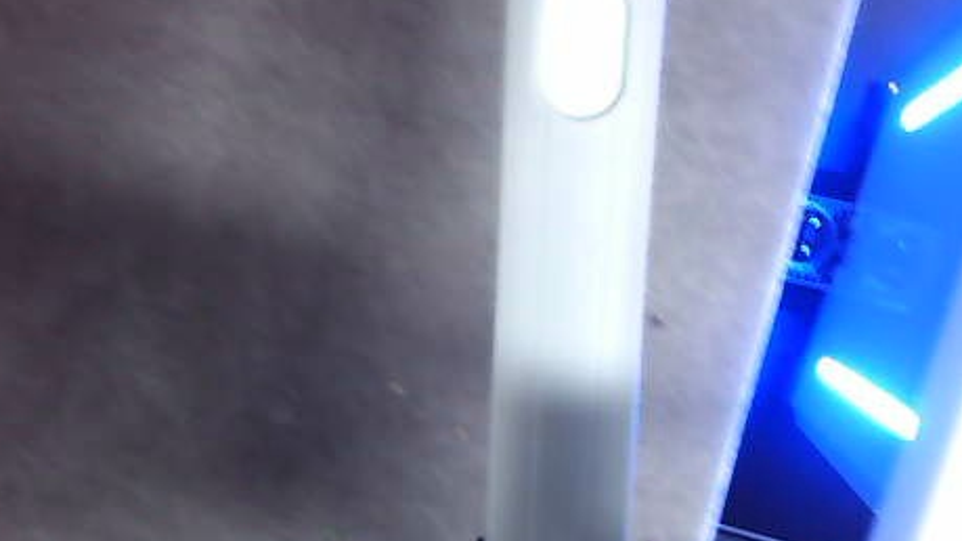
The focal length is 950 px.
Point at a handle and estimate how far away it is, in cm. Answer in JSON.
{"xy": [566, 307], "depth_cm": 10.9}
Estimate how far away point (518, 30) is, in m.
0.107
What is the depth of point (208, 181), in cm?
18.6
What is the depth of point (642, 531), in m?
0.198
